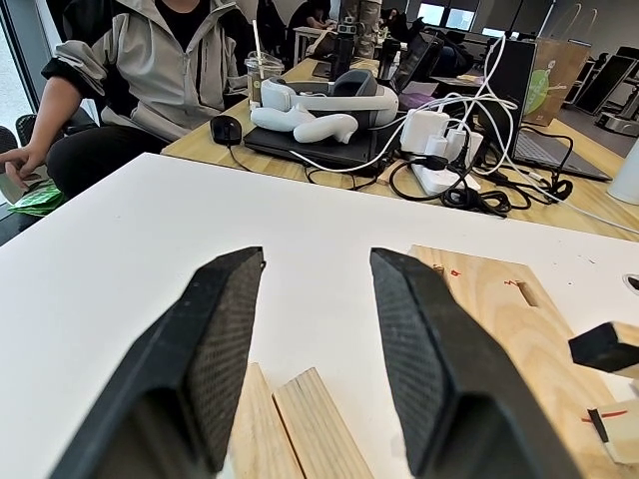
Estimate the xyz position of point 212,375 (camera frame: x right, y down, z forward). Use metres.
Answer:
(-0.021, 0.026, 0.062)

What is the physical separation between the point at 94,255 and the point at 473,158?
0.608 meters

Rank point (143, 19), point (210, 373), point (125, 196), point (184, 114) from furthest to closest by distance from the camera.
point (184, 114)
point (143, 19)
point (125, 196)
point (210, 373)

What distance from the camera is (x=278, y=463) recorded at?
16.9 cm

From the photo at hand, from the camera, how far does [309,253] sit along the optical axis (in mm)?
351

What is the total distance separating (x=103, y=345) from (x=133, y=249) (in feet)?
0.378

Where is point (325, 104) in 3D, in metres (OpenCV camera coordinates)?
(0.016, -0.277, 0.587)

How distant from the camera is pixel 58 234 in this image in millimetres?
318

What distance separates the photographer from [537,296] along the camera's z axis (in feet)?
1.004

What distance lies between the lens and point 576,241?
0.454 m

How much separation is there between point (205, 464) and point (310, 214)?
1.211ft

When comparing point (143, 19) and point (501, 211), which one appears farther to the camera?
point (143, 19)

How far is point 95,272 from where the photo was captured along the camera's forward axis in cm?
28.5

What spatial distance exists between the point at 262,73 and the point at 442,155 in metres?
0.437

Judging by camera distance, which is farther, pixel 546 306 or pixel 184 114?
pixel 184 114

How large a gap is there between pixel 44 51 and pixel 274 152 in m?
1.165

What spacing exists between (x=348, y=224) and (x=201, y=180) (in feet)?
0.753

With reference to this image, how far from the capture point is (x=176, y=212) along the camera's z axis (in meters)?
0.378

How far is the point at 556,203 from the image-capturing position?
57.9 cm

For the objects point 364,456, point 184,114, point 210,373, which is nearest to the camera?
point 210,373

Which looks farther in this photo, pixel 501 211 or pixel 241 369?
pixel 501 211

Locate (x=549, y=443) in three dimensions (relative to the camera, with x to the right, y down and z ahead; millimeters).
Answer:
(33, 28, 43)

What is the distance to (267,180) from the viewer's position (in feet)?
1.575
